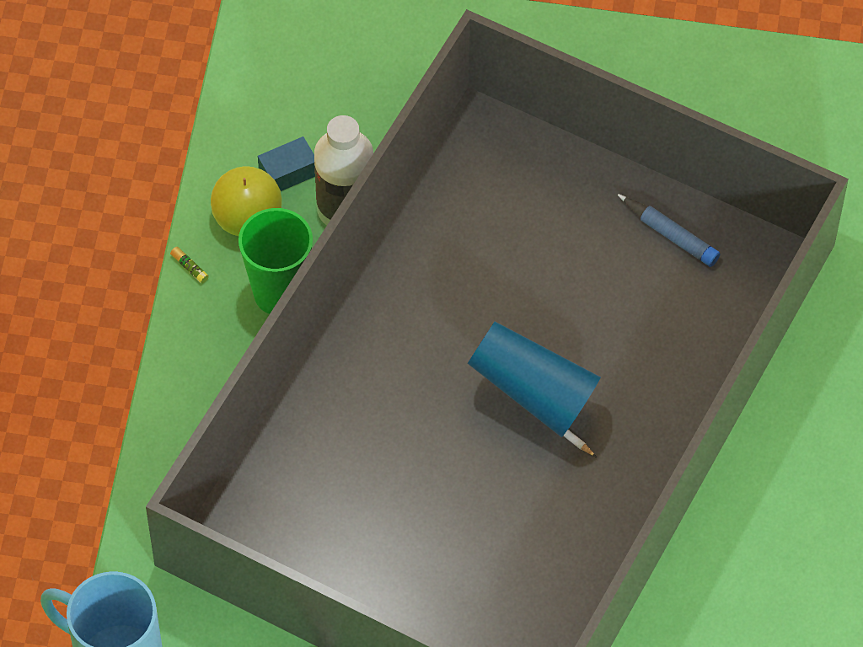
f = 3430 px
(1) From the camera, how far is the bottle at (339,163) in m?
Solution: Its depth is about 3.19 metres.
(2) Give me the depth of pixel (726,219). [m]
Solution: Approximately 3.29 metres.
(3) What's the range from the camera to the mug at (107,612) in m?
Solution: Roughly 3.05 metres from the viewpoint.
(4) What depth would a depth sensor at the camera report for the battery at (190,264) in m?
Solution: Around 3.25 metres.
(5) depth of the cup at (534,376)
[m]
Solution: That's 3.12 metres.
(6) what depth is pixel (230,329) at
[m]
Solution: That's 3.23 metres.
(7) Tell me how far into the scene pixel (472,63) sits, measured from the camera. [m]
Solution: Looks like 3.33 metres.
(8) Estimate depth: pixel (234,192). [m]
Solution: I'd estimate 3.24 metres.
